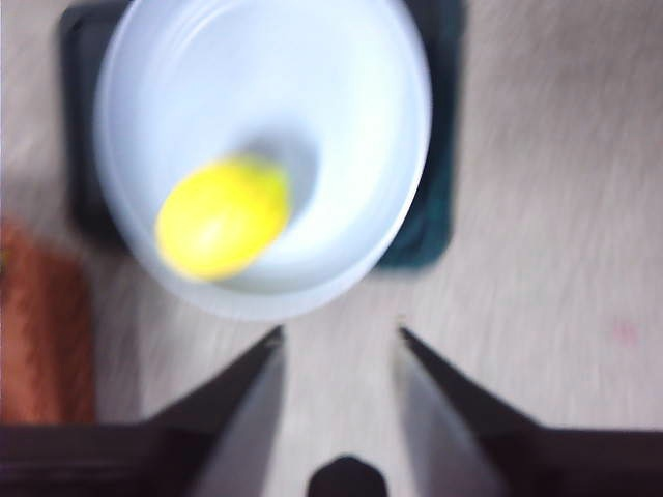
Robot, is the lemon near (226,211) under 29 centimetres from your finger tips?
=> Yes.
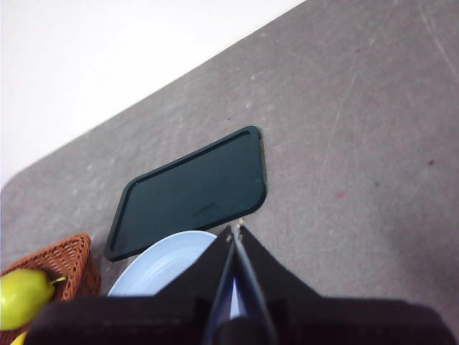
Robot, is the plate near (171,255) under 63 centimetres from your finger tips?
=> Yes.
